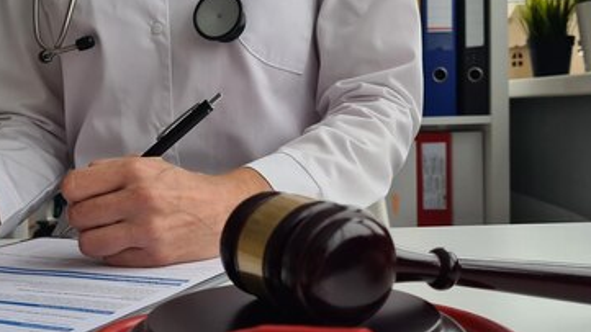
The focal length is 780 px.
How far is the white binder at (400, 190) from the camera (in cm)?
187.9
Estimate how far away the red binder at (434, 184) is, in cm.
188.9
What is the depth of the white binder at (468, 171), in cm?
189.4
